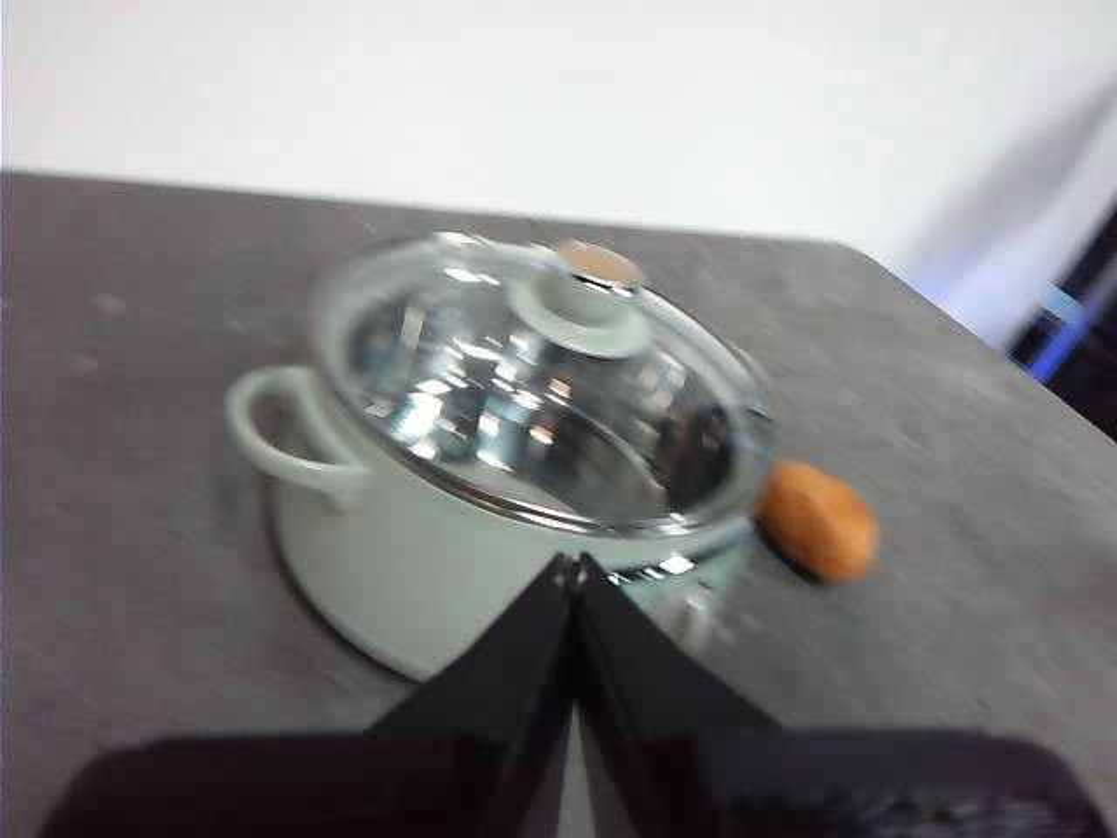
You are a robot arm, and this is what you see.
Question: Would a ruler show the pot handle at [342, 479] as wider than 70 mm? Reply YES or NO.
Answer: NO

